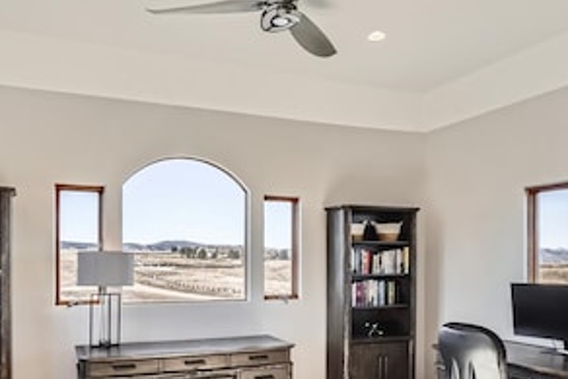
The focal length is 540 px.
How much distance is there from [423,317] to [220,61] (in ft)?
10.6

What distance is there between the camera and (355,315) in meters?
5.12

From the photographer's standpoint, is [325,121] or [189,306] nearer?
[189,306]

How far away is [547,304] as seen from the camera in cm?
398

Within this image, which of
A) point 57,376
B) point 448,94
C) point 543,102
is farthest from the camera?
point 448,94

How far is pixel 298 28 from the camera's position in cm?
313

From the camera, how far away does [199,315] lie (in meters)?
4.57

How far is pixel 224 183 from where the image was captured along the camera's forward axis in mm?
4891

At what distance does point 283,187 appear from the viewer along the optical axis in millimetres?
5097

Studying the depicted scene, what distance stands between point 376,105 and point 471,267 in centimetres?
183

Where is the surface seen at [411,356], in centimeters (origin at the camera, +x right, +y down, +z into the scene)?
(121, 162, 509)

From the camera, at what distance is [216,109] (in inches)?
192

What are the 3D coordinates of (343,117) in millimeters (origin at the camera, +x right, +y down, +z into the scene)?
(556, -659, 5448)

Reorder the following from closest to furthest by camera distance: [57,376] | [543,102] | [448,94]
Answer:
1. [57,376]
2. [543,102]
3. [448,94]

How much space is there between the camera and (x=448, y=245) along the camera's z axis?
5453 millimetres

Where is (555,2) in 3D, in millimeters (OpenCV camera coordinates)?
(1786, -1200, 3957)

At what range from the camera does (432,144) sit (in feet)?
19.0

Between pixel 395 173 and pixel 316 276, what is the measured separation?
1.40m

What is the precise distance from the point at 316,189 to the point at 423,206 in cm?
127

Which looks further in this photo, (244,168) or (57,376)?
(244,168)

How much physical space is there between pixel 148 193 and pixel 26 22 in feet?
5.02

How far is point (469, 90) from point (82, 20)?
3.46 m

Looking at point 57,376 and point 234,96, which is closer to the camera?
point 57,376
